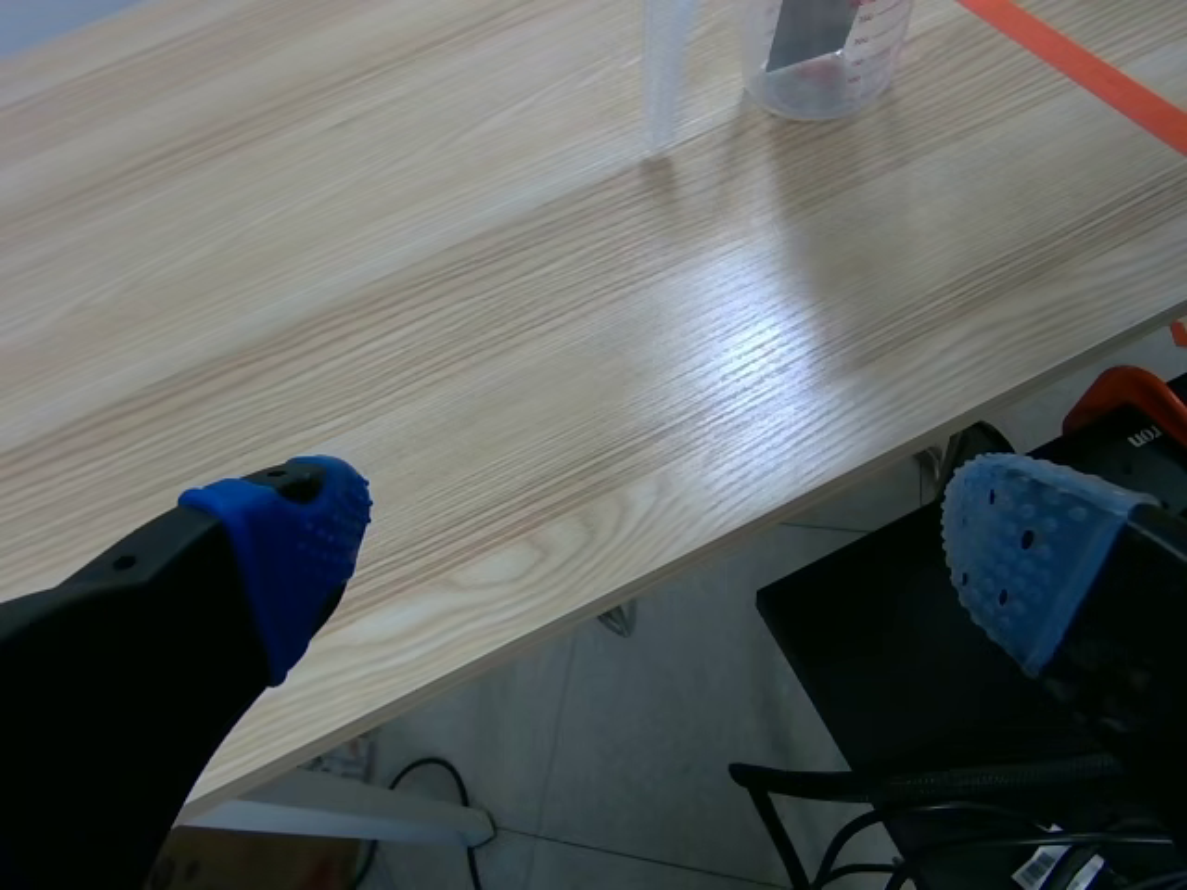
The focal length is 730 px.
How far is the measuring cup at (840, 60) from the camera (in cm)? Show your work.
Real size ≈ 6.9 cm
Opposite edges: (744, 60), (894, 60)
Size in pixels = 894 - 744 = 150 px
Depth = focal length · real size / size in pixels = 730 · 6.9 / 150 = 33.6 cm
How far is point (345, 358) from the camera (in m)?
0.34
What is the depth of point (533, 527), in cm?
28.4
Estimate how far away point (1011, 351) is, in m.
0.29
